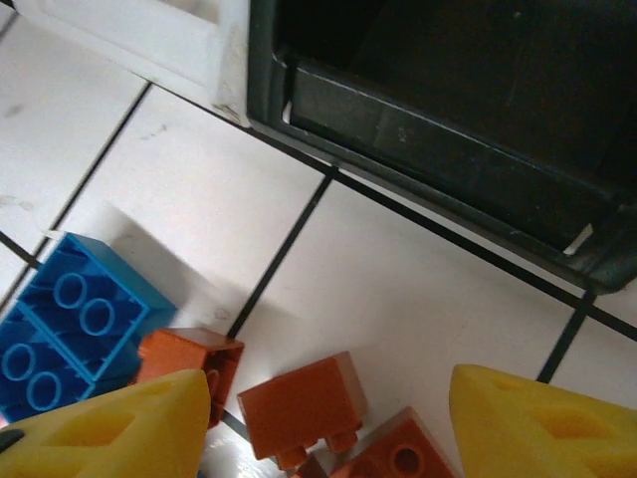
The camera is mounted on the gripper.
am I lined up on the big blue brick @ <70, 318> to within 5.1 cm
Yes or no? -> No
